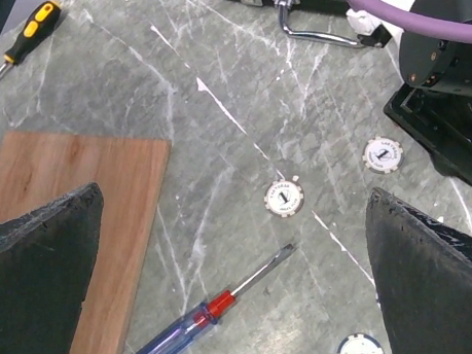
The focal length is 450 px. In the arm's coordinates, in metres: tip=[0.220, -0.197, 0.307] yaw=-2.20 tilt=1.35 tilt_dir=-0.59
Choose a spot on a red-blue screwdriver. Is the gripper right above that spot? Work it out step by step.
Red-blue screwdriver: pixel (187, 328)
Going straight down, the gripper lands at: (309, 298)
Gap right in the picture ≈ -0.111 m
Gap up in the picture ≈ -0.025 m
Picture right, in the arm's axes = (cos(yaw), sin(yaw)) = (cos(-2.20), sin(-2.20)) = (-0.589, -0.808)
Picture up, in the arm's axes = (-sin(yaw), cos(yaw)) = (0.808, -0.589)
Move = gap right × picture right + gap up × picture up = -0.111 × (-0.589, -0.808) + (-0.025) × (0.808, -0.589) = (0.045, 0.104) m
New position = tip + move = (0.220, -0.197) + (0.045, 0.104) = (0.265, -0.093) m
Distance to move = √(0.045² + 0.104²) = 0.113 m
Lined up (within 0.02 m)? 0.113 ≥ 0.02, so no
